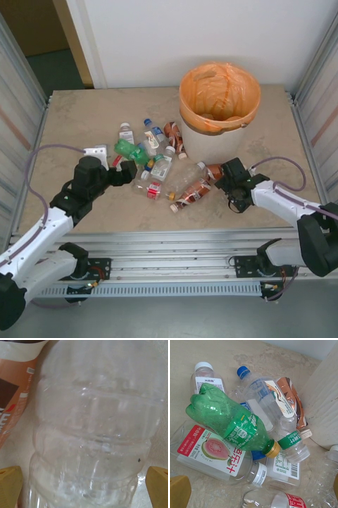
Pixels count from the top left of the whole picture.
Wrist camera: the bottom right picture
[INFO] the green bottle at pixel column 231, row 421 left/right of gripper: left
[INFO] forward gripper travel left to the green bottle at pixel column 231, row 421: 119 mm
